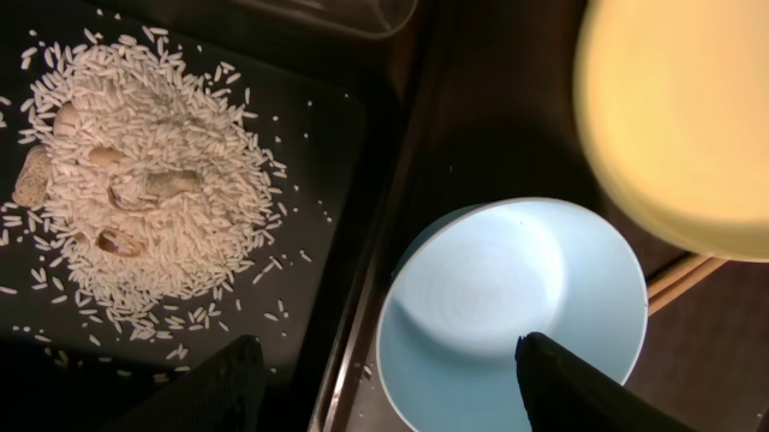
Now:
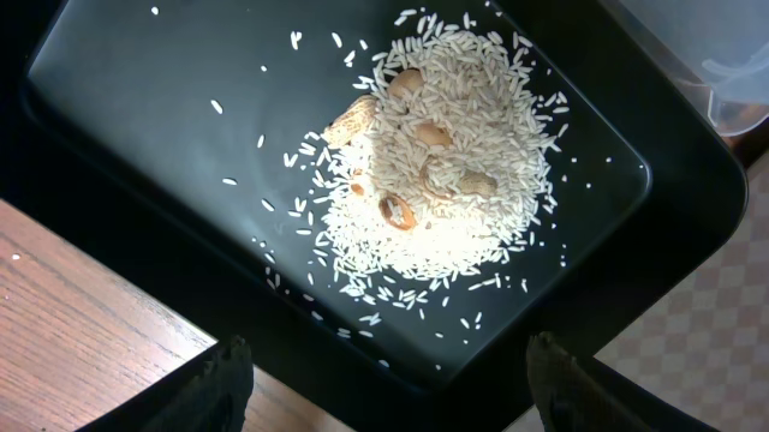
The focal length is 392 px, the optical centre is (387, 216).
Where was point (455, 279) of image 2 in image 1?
[234, 279]
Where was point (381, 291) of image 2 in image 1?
[170, 321]
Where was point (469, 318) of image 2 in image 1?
[272, 310]
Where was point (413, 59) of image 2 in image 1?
[60, 93]
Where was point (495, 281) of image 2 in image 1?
[274, 264]
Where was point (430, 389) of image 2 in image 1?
[279, 394]
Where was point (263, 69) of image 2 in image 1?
out of view
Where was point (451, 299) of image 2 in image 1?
[242, 300]
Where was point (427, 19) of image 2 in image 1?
[51, 51]
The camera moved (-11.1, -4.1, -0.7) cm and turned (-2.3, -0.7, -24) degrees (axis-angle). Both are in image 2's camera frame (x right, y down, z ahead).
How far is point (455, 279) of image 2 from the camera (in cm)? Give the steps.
Same point in image 1: (234, 279)
Lens distortion: small
Corrected for the turn = (234, 279) rotated by (2.3, 0.7, 24) degrees = (231, 197)
Shift in x = 231 - 455 = -224 px
Pixels from centre = 231 - 387 = -156 px
Depth = (focal length * move right - pixels from centre * move ahead) / shift = (392 * (-11.1) - (-156) * (-0.7)) / (-224) = (-4351.2 - 109.2) / (-224) = -4460.4 / (-224) = 19.9 cm
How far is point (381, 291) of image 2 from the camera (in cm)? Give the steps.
Same point in image 1: (170, 321)
Lens distortion: small
Corrected for the turn = (170, 321) rotated by (2.3, 0.7, 24) degrees = (157, 209)
Shift in x = 157 - 381 = -224 px
Pixels from centre = 157 - 387 = -230 px
Depth = (focal length * move right - pixels from centre * move ahead) / shift = (392 * (-11.1) - (-230) * (-0.7)) / (-224) = (-4351.2 - 161) / (-224) = -4512.2 / (-224) = 20.1 cm
